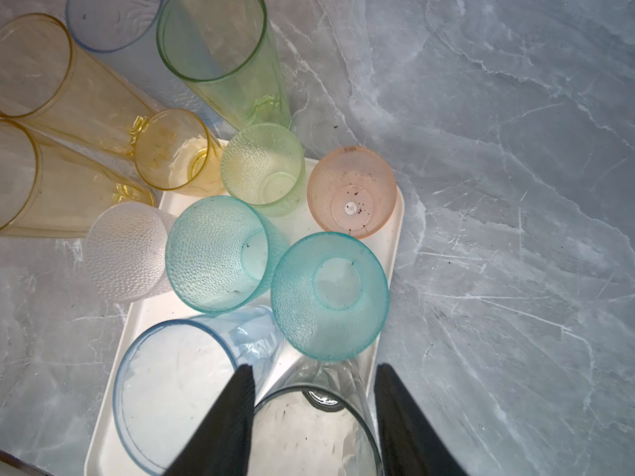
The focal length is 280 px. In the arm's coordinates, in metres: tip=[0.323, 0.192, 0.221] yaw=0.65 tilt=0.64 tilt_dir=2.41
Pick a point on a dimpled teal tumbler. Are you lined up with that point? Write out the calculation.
Dimpled teal tumbler: pixel (329, 290)
Spot straight below the gripper: (335, 325)
Error right in the picture ≈ -0.003 m
Error up in the picture ≈ 0.021 m
Picture right, in the arm's axes = (cos(yaw), sin(yaw)) = (cos(0.65), sin(0.65)) = (0.796, 0.605)
Picture up, in the arm's axes = (-sin(yaw), cos(yaw)) = (-0.605, 0.796)
Move = error right × picture right + error up × picture up = -0.003 × (0.796, 0.605) + 0.021 × (-0.605, 0.796) = (-0.015, 0.015) m
Target = tip + move = (0.323, 0.192) + (-0.015, 0.015) = (0.308, 0.207) m
Distance to move = √((-0.015)² + 0.015²) = 0.021 m
Lined up (within 0.02 m)? 0.021 ≥ 0.02, so no
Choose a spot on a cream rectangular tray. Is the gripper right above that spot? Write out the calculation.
Cream rectangular tray: pixel (109, 461)
Spot straight below the gripper: (335, 325)
Error right in the picture ≈ -0.254 m
Error up in the picture ≈ -0.159 m
Picture right, in the arm's axes = (cos(yaw), sin(yaw)) = (cos(0.65), sin(0.65)) = (0.796, 0.605)
Picture up, in the arm's axes = (-sin(yaw), cos(yaw)) = (-0.605, 0.796)
Move = error right × picture right + error up × picture up = -0.254 × (0.796, 0.605) + (-0.159) × (-0.605, 0.796) = (-0.106, -0.280) m
Target = tip + move = (0.323, 0.192) + (-0.106, -0.280) = (0.217, -0.088) m
Distance to move = √((-0.106)² + (-0.280)²) = 0.299 m
Lined up (within 0.02 m)? 0.299 ≥ 0.02, so no
